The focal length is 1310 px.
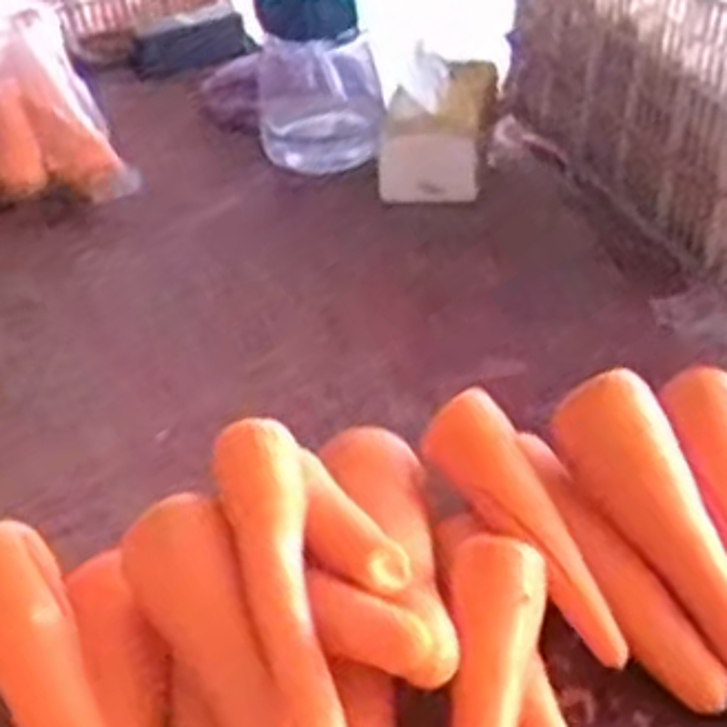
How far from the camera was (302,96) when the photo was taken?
1212mm

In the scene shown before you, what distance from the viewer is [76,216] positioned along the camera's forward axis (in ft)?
3.795

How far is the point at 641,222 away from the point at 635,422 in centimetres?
43.5

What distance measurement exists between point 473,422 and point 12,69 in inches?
24.76

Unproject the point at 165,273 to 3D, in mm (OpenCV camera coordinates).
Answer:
(-152, -69, 1032)

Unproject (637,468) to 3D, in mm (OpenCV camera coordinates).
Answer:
(151, 58, 716)

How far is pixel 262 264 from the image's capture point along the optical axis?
103.7cm

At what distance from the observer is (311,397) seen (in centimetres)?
92.1

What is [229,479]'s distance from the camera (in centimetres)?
67.6

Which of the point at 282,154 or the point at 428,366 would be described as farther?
the point at 282,154

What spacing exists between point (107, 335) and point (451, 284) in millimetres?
260

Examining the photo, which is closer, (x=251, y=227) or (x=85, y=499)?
(x=85, y=499)

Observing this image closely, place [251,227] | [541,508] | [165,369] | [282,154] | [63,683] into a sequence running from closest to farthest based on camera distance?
[63,683] < [541,508] < [165,369] < [251,227] < [282,154]

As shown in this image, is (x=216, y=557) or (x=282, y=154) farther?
(x=282, y=154)

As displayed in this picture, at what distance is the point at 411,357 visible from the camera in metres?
0.965

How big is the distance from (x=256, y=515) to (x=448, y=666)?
0.121m

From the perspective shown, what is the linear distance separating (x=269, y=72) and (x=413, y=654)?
73.4cm

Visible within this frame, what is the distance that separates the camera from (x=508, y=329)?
987 mm

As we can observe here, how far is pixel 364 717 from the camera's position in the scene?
2.061 feet

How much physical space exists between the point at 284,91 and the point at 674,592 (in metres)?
0.682

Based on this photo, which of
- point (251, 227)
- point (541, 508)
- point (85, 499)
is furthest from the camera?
point (251, 227)

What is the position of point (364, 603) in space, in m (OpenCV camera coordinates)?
(0.001, 0.112, 0.619)

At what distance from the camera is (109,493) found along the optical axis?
2.823 feet
